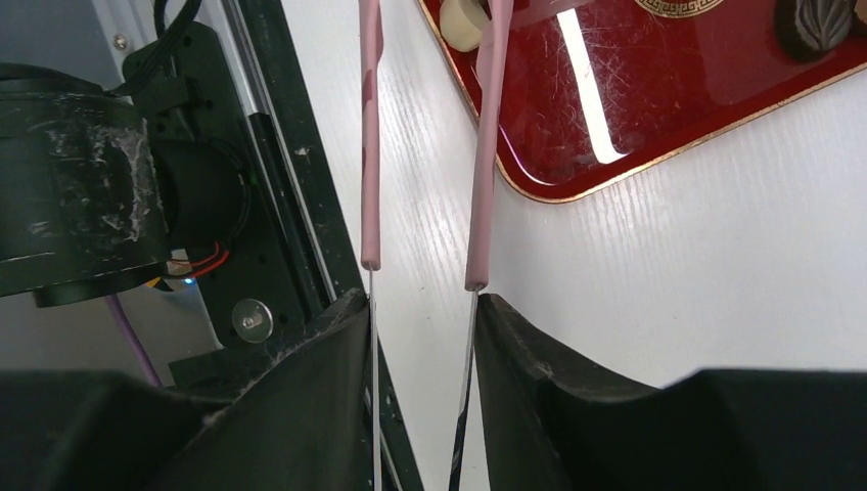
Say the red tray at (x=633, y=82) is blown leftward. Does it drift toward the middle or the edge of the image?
The middle.
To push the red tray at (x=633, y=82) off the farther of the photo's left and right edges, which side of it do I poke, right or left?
Right.
